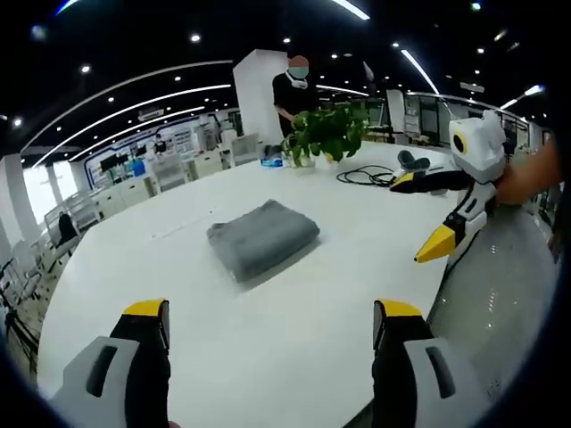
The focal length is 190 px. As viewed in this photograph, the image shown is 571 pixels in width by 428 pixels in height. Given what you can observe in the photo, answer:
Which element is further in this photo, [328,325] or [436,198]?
[436,198]

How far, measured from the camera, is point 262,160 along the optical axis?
1.084m

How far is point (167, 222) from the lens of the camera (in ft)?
1.853

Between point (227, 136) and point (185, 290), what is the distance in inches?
135.74

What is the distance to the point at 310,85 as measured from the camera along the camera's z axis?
4.836ft

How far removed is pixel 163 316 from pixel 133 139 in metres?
7.264

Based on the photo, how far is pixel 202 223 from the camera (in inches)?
20.49

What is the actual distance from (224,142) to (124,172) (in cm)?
394.9

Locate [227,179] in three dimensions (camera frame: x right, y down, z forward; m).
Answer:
(-0.262, -0.191, 0.922)

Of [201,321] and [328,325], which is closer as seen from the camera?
[328,325]

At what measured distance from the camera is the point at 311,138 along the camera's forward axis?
2.354 ft

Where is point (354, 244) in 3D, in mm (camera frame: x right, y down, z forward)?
(144, 52, 341)

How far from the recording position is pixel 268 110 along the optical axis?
9.861ft

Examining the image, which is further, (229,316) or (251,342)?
(229,316)

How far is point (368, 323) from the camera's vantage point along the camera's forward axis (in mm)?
194

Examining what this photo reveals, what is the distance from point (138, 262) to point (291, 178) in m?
0.631

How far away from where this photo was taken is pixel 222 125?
221.70 inches

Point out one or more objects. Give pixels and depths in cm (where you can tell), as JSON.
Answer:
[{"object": "white table", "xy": [178, 294], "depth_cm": 27.9}, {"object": "grey towel", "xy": [262, 237], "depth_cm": 34.8}, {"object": "potted green plant", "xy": [323, 134], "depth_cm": 69.1}, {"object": "black cable", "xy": [364, 176]}, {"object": "person", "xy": [293, 89], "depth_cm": 146.7}]
